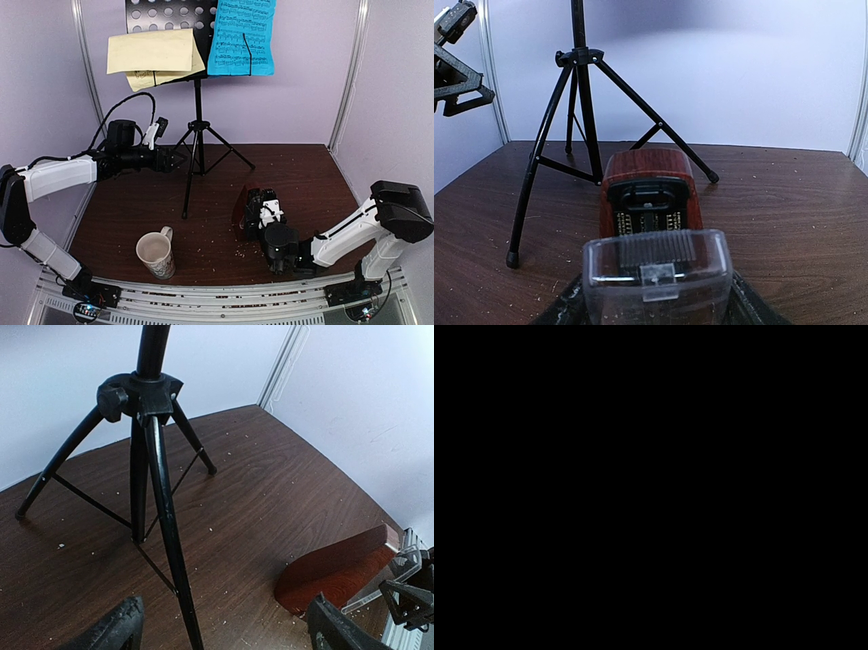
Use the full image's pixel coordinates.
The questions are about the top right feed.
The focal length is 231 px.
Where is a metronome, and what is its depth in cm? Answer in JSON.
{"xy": [650, 178], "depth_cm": 8.9}
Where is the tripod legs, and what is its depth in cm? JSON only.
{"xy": [531, 171], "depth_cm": 27.6}
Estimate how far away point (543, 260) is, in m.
0.277
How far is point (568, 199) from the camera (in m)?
0.410
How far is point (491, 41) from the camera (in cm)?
59.5
